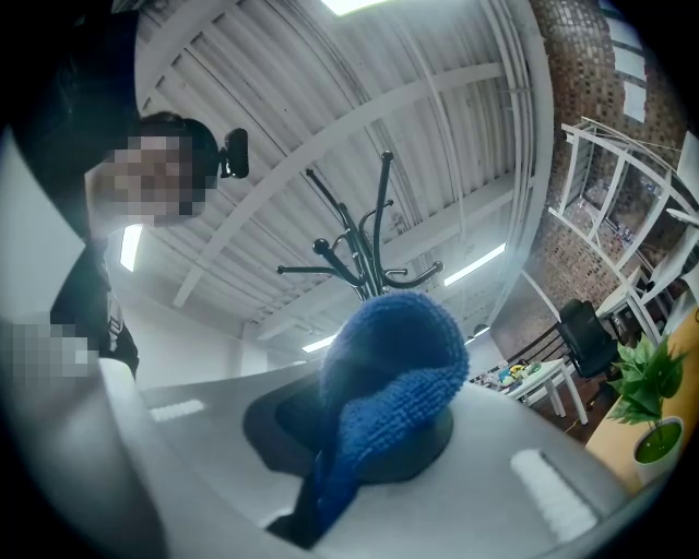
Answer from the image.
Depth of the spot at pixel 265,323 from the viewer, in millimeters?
2773 mm
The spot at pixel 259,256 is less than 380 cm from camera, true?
yes
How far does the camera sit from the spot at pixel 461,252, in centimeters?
235.2 cm
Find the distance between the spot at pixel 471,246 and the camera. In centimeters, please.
219.5 cm
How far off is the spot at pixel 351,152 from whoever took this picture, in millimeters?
1301 mm
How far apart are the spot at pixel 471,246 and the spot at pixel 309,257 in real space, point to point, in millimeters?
2409 mm
